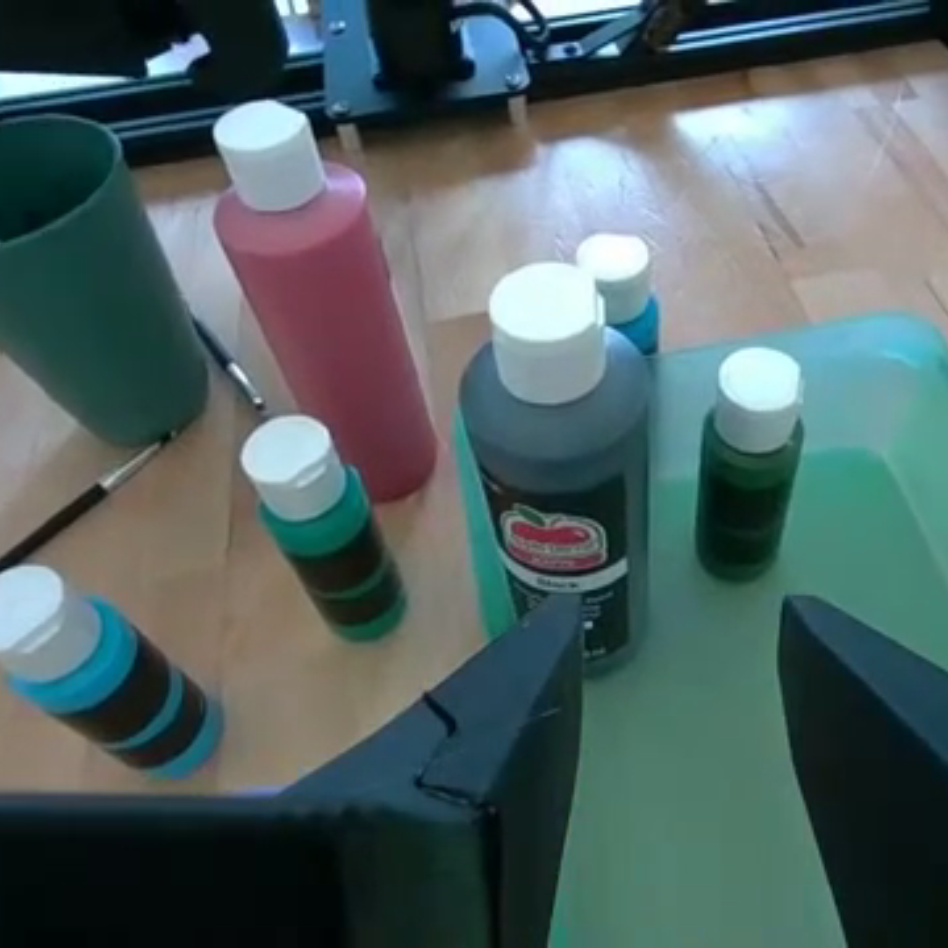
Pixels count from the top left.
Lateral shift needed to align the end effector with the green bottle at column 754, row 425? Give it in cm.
Right by 3.7 cm
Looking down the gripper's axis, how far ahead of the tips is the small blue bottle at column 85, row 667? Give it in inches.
Around 4.5 in
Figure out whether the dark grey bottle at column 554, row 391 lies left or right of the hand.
Left
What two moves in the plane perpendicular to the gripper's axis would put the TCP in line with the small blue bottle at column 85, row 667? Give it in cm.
Left by 15.9 cm, down by 7.8 cm
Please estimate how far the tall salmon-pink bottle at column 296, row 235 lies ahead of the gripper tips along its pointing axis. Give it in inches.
Around 6.9 in
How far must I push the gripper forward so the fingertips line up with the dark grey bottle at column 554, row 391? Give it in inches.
Around 4.1 in
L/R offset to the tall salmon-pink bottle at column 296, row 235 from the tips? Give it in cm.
Left by 10.5 cm
